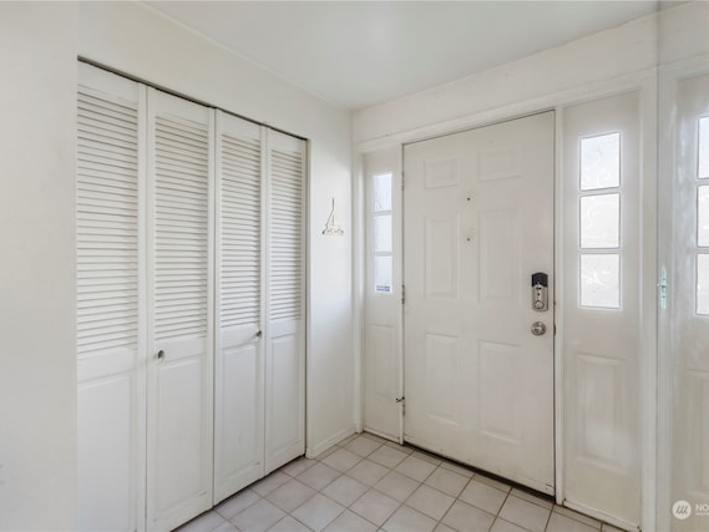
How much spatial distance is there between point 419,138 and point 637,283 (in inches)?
56.5

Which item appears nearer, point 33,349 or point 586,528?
point 33,349

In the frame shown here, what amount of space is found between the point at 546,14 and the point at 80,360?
2.38 meters

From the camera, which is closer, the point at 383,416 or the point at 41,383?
the point at 41,383

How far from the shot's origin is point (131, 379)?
1.42 metres

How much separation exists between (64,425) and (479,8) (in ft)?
6.70

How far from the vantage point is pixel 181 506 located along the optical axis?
157cm

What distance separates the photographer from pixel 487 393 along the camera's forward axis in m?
1.89

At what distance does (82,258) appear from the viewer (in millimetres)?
1290

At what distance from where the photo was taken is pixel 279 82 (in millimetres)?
1934

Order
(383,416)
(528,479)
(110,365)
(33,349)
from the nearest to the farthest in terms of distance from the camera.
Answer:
1. (33,349)
2. (110,365)
3. (528,479)
4. (383,416)

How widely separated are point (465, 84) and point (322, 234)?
4.16 ft

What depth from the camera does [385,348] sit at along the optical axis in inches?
91.7

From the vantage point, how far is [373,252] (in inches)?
94.2

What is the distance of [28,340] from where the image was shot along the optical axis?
0.84 m

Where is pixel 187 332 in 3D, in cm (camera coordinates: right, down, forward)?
(-81, 32, 161)

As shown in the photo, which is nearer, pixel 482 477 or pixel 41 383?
pixel 41 383

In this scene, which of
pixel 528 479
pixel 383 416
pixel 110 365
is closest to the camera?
pixel 110 365

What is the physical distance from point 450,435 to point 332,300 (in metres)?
1.16

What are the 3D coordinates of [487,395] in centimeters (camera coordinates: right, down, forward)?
(79, 77, 189)

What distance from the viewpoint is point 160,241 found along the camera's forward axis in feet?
4.94

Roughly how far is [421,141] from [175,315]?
1772mm

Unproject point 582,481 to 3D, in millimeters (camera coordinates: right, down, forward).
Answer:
(1143, 1079, 1575)
